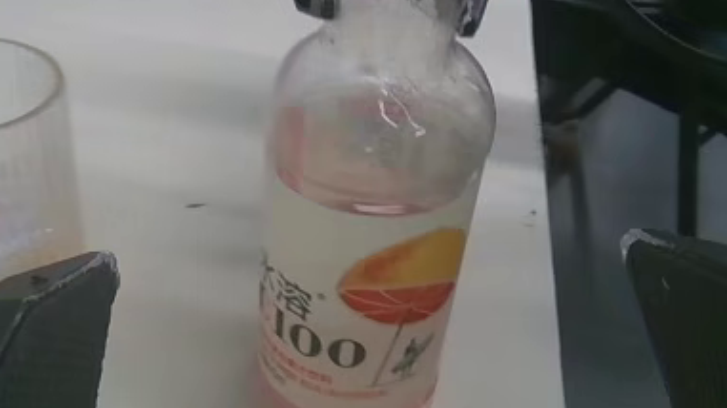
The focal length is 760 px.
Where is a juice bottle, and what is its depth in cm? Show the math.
Pixel: (382, 132)
Edge pixels: (275, 104), (491, 136)
Size in the image = sqrt((491 - 275)^2 + (136 - 104)^2) = 218 px
Actual size ≈ 5.7 cm
Distance = focal length * actual size / size in the image = 760 * 5.7 / 218 = 19.9 cm
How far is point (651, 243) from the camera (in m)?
0.092
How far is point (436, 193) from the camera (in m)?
0.193
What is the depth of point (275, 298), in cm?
22.3
